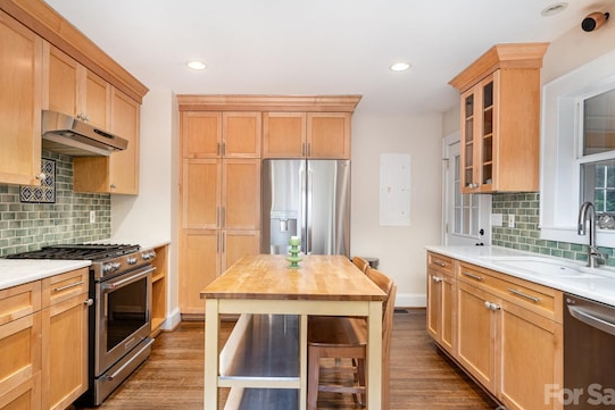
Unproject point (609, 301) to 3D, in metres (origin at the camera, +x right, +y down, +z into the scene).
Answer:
(1.17, 0.37, 1.31)

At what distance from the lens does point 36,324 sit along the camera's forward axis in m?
1.61

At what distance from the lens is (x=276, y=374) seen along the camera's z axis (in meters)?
1.65

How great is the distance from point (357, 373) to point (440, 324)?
3.26 ft

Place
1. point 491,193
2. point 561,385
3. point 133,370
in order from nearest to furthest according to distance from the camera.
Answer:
1. point 561,385
2. point 133,370
3. point 491,193

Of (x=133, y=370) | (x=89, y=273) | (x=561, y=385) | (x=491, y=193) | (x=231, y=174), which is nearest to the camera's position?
(x=561, y=385)

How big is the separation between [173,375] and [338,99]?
2996mm

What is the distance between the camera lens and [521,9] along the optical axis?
2.03 meters

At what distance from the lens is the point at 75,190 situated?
110 inches

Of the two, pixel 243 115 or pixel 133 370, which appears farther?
pixel 243 115

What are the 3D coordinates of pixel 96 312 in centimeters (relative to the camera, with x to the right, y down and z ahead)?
(-132, 67, 202)

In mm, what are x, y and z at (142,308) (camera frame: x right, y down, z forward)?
(-1334, 835, 2620)

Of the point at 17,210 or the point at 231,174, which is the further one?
the point at 231,174

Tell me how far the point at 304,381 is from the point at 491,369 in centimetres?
128

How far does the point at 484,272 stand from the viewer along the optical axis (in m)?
2.16

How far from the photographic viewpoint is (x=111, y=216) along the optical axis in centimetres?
337

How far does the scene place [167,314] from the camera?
3329 mm

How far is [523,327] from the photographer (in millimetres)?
1808

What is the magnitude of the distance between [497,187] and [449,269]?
721 mm

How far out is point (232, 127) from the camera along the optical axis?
365 centimetres

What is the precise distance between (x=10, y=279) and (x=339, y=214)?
264 centimetres

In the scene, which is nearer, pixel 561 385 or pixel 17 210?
pixel 561 385

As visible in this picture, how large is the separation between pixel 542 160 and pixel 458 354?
157cm
